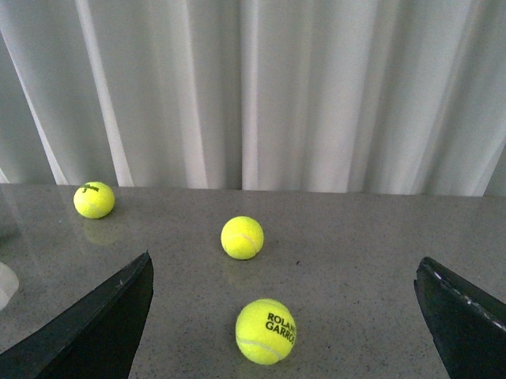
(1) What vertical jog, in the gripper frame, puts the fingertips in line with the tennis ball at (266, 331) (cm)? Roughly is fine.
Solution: down 22 cm
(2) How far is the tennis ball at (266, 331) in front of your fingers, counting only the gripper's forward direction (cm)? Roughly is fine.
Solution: 13 cm
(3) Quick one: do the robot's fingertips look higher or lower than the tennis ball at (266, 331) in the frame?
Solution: higher
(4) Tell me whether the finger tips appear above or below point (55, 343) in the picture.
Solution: above
